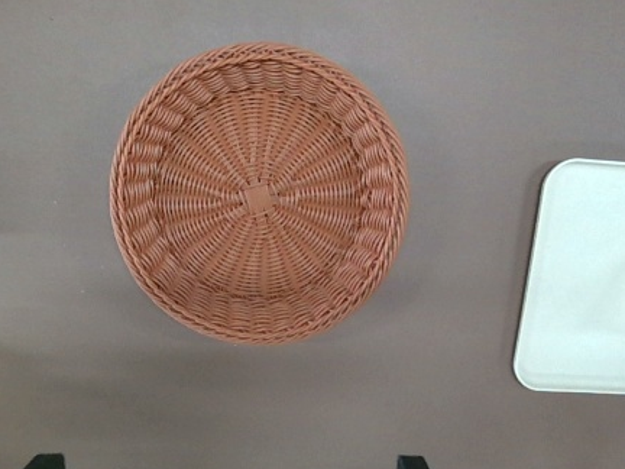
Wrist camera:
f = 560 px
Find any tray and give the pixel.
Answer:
x=592, y=291
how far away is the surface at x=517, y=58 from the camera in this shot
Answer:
approx. 24.3 in
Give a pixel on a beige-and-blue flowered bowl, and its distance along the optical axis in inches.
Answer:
There isn't a beige-and-blue flowered bowl in this view.
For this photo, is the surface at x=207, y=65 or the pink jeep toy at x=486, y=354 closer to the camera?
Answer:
I don't see the pink jeep toy anywhere in the frame.
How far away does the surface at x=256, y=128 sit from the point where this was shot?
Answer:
approx. 23.0 in
